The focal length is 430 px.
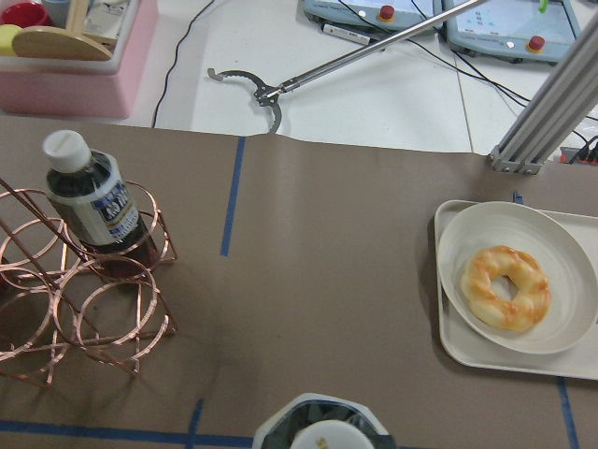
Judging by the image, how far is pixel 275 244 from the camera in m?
0.547

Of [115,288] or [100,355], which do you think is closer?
[100,355]

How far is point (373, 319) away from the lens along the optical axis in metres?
0.508

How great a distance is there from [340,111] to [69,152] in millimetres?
561

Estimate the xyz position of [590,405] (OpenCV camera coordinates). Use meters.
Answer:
(0.323, 0.198, 0.479)

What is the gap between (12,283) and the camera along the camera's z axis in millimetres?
487

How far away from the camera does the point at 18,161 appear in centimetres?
58.1

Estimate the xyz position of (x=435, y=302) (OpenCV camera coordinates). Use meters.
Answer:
(0.164, 0.091, 0.524)

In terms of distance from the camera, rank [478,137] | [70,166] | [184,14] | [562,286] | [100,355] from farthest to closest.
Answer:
[184,14] → [478,137] → [562,286] → [100,355] → [70,166]

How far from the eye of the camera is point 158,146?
0.609m

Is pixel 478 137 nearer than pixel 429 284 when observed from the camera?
No

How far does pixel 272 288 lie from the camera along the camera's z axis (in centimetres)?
51.8

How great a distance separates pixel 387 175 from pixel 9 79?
1.977ft

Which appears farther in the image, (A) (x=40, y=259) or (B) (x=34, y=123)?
(B) (x=34, y=123)

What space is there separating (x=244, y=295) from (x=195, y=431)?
15.1 centimetres

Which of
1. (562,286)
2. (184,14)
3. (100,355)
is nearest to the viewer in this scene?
(100,355)

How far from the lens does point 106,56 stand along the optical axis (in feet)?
2.134

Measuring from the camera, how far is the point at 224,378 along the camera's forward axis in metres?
0.463

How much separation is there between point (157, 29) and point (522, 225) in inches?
30.40

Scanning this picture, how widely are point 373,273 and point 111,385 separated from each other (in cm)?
31.7

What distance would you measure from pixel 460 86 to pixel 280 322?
0.637 m

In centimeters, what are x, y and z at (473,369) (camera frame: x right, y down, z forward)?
(19.6, 16.0, 48.9)

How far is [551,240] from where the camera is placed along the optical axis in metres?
0.564
